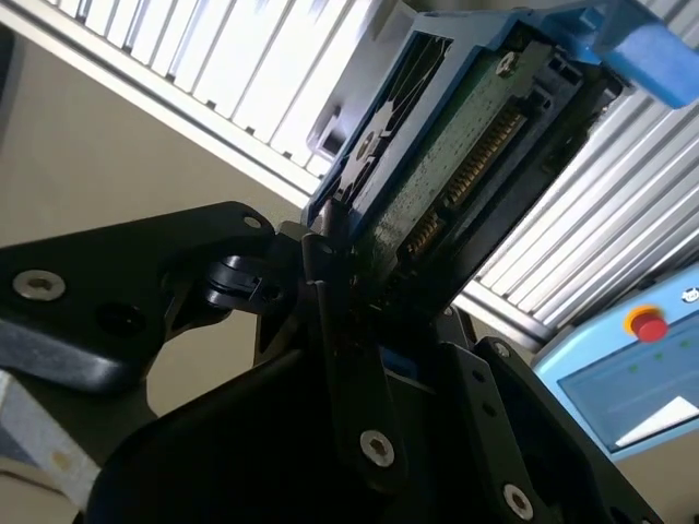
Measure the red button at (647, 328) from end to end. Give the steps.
Actual span ≈ 2.9 cm
Edges: (638, 338), (660, 316)
Span in the image = √((660 − 638)² + (338 − 316)²) = 31 px
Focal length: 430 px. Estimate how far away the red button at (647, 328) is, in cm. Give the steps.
Distance = focal length × actual span ÷ span in the image = 430 × 2.9 ÷ 31 = 40.2 cm
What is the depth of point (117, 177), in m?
1.328
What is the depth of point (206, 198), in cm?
133.6
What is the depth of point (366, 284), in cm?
12.1
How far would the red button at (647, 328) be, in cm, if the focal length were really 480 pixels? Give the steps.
Distance = focal length × actual span ÷ span in the image = 480 × 2.9 ÷ 31 = 44.9 cm
